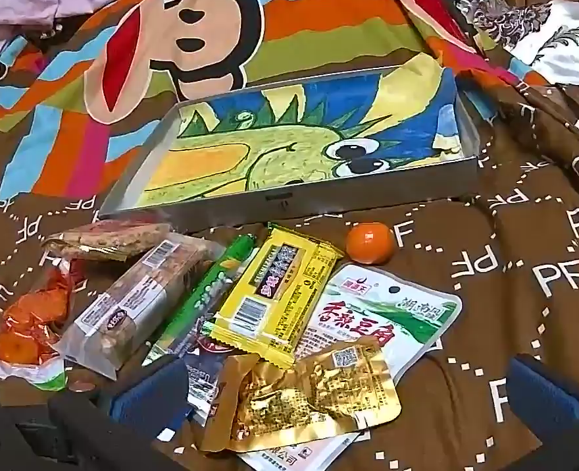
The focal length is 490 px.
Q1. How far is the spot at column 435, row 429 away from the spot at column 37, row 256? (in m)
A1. 0.357

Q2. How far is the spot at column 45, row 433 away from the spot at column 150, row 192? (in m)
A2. 0.468

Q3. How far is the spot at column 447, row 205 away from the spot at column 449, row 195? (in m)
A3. 0.014

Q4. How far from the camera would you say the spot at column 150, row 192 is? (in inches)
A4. 20.6

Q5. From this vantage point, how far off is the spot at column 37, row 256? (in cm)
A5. 40.1

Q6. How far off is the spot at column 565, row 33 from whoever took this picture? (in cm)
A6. 47.8

